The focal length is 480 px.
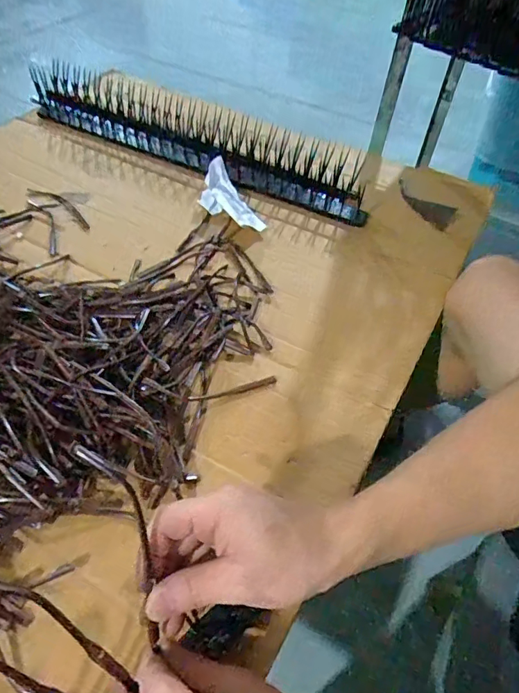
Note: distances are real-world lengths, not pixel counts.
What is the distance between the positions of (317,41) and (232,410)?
711 millimetres

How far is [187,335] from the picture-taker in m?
0.513

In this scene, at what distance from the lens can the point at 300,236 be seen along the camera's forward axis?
67.5cm

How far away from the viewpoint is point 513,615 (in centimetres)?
42.4

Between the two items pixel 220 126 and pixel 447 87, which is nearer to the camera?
pixel 220 126

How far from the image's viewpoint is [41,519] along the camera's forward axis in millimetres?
393

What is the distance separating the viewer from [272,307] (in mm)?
568

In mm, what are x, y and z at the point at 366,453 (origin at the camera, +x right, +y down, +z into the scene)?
(102, 102, 456)

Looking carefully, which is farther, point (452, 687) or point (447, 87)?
point (447, 87)

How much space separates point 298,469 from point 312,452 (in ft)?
0.073

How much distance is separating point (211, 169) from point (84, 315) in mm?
304

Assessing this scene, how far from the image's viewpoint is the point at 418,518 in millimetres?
307

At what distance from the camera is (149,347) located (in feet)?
1.593

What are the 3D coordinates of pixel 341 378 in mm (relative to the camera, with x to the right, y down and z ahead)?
(88, 35, 517)

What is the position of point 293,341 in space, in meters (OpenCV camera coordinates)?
(0.039, -0.006, 0.544)

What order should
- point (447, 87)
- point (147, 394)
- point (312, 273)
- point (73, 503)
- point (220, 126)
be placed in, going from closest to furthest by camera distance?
point (73, 503) → point (147, 394) → point (312, 273) → point (220, 126) → point (447, 87)

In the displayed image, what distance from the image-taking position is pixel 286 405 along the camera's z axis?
48.3 centimetres

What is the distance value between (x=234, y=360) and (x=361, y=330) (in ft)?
0.542

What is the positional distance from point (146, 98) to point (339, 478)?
71.4 cm

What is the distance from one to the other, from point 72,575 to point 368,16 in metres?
0.795

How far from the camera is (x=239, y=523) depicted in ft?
0.938

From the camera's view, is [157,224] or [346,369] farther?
[157,224]

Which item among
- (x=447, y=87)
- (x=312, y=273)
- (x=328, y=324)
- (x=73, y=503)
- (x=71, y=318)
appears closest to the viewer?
(x=73, y=503)
